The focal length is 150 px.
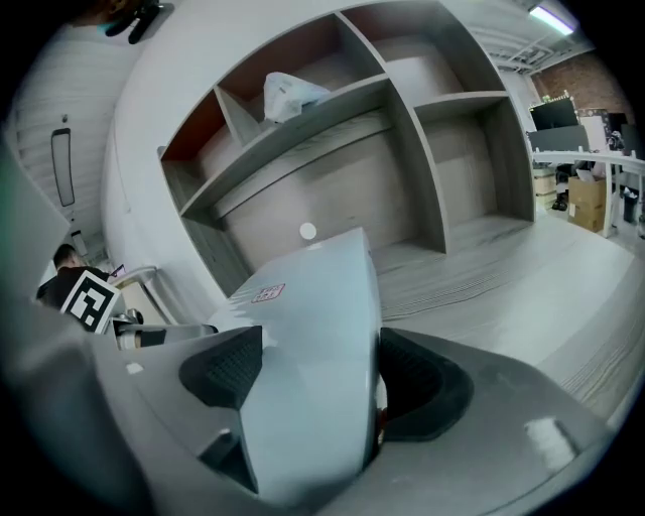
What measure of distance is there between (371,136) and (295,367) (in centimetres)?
42.4

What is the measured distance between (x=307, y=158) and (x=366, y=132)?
0.152 m

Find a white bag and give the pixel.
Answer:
(286,95)

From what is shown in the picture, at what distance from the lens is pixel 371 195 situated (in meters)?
0.352

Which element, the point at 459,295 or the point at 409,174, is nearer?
the point at 459,295

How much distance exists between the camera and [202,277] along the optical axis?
0.656 meters

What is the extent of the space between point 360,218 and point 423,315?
28.1 centimetres

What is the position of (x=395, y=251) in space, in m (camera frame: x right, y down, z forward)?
(0.172, -0.012, 0.341)

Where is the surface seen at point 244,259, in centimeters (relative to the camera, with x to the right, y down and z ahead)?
(-29.6, 1.2, 53.7)

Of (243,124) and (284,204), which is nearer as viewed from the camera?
(243,124)

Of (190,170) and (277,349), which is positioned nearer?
(277,349)

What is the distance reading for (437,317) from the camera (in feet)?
0.491

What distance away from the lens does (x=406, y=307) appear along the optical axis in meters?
0.189

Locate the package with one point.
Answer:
(312, 353)

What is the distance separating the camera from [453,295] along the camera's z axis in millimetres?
162

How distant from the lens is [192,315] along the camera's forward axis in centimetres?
92.0

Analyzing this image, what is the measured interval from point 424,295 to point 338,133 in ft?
1.221

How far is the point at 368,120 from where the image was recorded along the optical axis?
0.871 ft

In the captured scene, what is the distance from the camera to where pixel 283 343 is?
94mm
